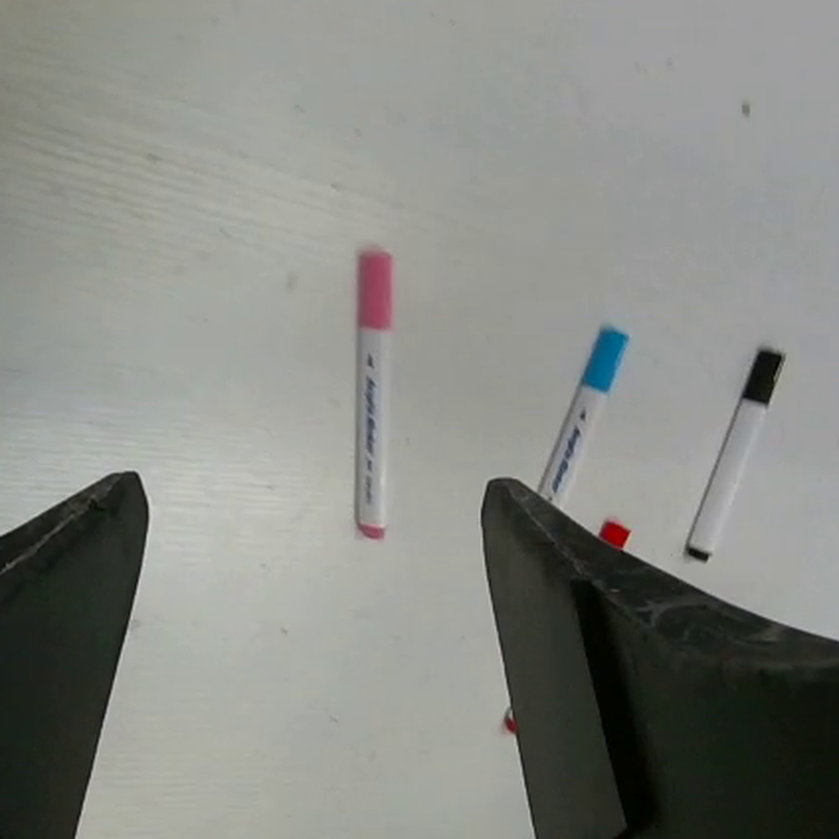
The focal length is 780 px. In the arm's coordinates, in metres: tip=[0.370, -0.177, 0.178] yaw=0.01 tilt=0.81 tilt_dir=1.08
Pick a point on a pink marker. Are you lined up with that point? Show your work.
Pink marker: pixel (374, 260)
Going straight down, the gripper lands at: (138, 374)
Error right in the image: about 0.093 m
Error up in the image: about 0.041 m
Image right, in the arm's axes = (cos(yaw), sin(yaw)) = (cos(0.01), sin(0.01)) = (1.000, 0.010)
Image up, in the arm's axes = (-sin(yaw), cos(yaw)) = (-0.010, 1.000)
Move = error right * image right + error up * image up = 0.093 * (1.000, 0.010) + 0.041 * (-0.010, 1.000) = (0.093, 0.042) m
Target = tip + move = (0.370, -0.177) + (0.093, 0.042) = (0.463, -0.135) m
Distance to move = sqrt(0.093^2 + 0.042^2) = 0.102 m
Lined up (within 0.02 m)? 0.102 >= 0.02, so no
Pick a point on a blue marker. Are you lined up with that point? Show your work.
Blue marker: pixel (612, 343)
Going straight down, the gripper lands at: (138, 374)
Error right in the image: about 0.221 m
Error up in the image: about 0.002 m
Image right, in the arm's axes = (cos(yaw), sin(yaw)) = (cos(0.01), sin(0.01)) = (1.000, 0.010)
Image up, in the arm's axes = (-sin(yaw), cos(yaw)) = (-0.010, 1.000)
Move = error right * image right + error up * image up = 0.221 * (1.000, 0.010) + 0.002 * (-0.010, 1.000) = (0.221, 0.004) m
Target = tip + move = (0.370, -0.177) + (0.221, 0.004) = (0.591, -0.173) m
Distance to move = sqrt(0.221^2 + 0.004^2) = 0.221 m
Lined up (within 0.02 m)? 0.221 >= 0.02, so no
